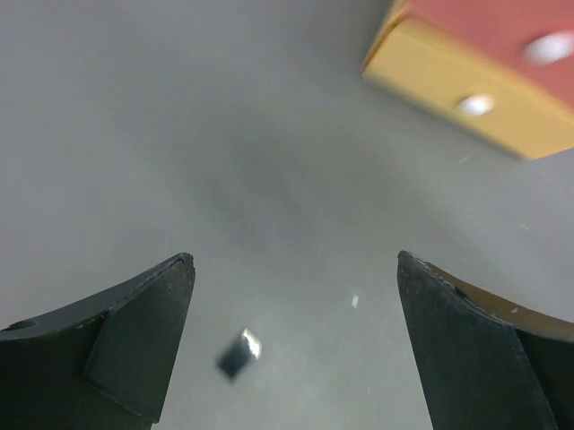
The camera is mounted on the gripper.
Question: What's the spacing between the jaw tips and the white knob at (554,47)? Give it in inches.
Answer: 8.5

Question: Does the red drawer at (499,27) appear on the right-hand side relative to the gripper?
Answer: Yes.

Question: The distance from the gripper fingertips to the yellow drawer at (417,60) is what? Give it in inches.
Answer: 8.5

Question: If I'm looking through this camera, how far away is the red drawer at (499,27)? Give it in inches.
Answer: 9.0

